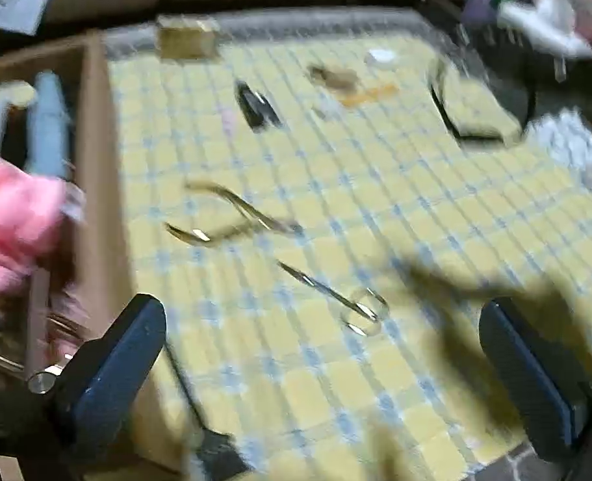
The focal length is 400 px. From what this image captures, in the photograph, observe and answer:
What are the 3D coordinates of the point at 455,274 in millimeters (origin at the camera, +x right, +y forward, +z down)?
(121, 290, 28)

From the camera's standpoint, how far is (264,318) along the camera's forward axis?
0.258 metres

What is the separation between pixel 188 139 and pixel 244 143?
0.178 ft

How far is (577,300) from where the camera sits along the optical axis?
27.5 cm

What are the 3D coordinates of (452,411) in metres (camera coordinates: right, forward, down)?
(0.095, 0.222, 0.110)

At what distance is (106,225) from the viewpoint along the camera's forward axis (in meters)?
0.192

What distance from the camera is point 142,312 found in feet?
0.342

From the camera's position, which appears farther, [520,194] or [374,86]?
[374,86]

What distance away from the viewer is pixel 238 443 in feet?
0.667

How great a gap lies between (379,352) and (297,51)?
0.415 meters

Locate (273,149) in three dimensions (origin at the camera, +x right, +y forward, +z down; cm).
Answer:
(-2.1, 36.5, -8.4)

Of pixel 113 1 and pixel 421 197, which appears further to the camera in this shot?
pixel 113 1

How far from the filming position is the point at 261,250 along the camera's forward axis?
0.291m

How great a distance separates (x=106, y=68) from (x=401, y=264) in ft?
1.016

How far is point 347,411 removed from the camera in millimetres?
221

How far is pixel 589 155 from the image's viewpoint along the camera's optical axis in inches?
16.21

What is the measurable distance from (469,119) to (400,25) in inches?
11.42

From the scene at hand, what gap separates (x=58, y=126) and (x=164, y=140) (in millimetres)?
119

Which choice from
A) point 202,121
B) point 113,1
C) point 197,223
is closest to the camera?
point 197,223

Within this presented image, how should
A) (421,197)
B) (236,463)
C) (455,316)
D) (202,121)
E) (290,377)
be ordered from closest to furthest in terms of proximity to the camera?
(236,463)
(290,377)
(455,316)
(421,197)
(202,121)

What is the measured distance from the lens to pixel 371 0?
1022 millimetres

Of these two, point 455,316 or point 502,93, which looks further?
point 502,93

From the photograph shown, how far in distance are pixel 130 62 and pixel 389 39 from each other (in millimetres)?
386
